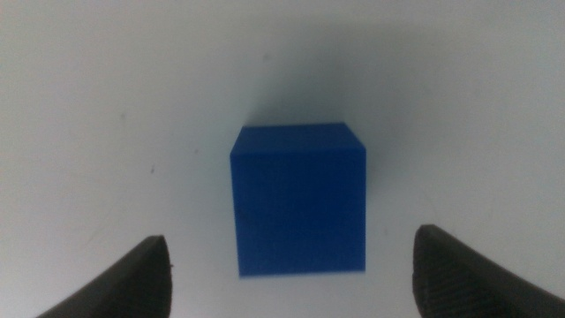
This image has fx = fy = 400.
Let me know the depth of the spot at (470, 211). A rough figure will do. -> 20 cm
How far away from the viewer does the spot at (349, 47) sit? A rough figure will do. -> 18 cm
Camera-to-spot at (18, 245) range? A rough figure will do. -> 20 cm
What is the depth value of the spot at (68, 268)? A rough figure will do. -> 21 cm
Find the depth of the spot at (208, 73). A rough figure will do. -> 18 cm
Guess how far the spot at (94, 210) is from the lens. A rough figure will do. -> 20 cm
